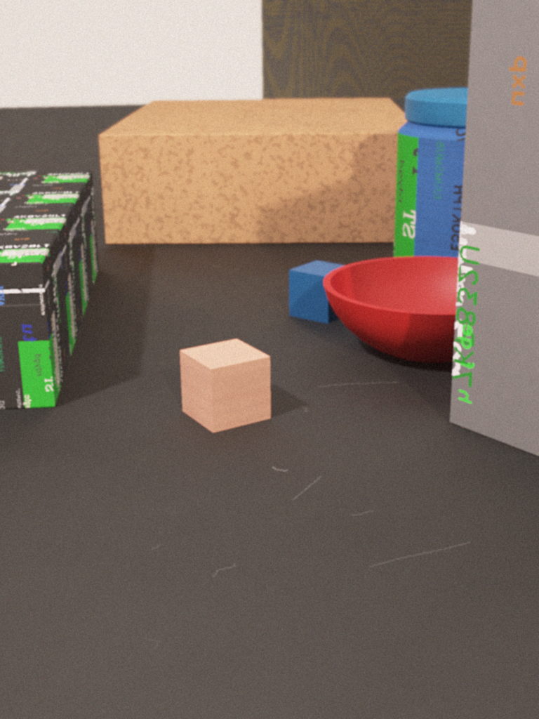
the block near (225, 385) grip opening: 34 millimeters
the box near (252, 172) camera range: 640 millimeters
